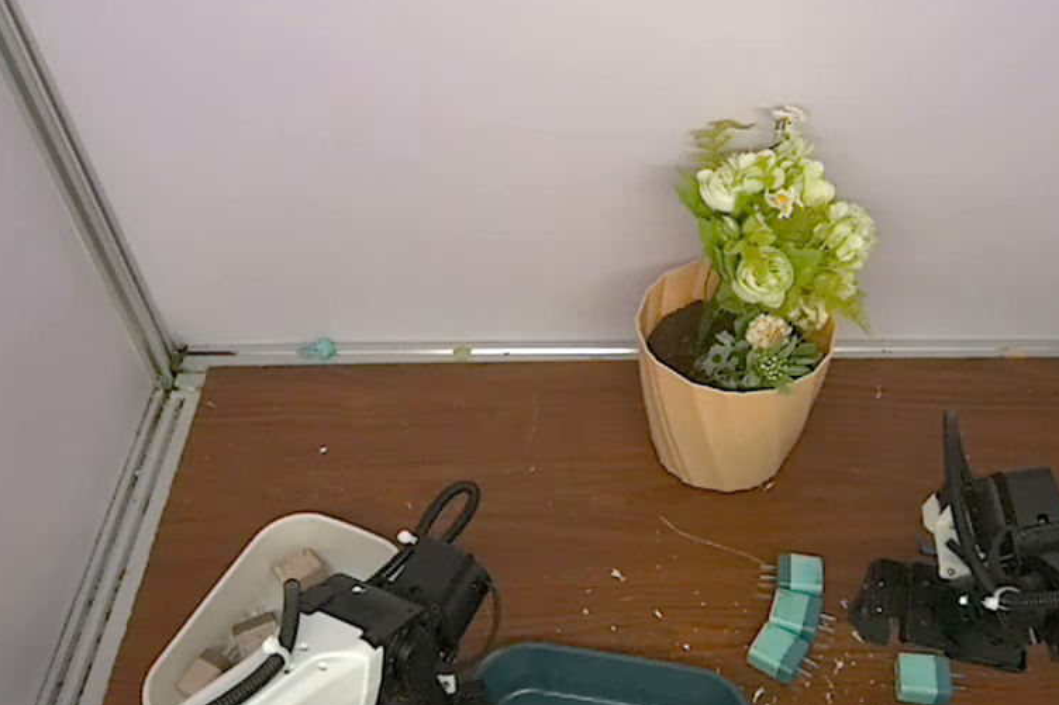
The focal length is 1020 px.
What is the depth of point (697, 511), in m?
1.089
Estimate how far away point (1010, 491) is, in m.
0.713
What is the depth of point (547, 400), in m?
1.194
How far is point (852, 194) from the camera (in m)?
1.083
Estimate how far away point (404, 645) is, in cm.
63.3
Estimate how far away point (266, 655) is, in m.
0.558
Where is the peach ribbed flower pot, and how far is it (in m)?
(707, 432), 0.999 m
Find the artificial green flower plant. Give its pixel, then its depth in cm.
(786, 258), 92.4 cm
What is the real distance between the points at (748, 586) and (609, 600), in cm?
14.1
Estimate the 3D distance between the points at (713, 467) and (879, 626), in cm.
28.8
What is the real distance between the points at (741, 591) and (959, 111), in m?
0.525
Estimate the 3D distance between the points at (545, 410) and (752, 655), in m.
0.392
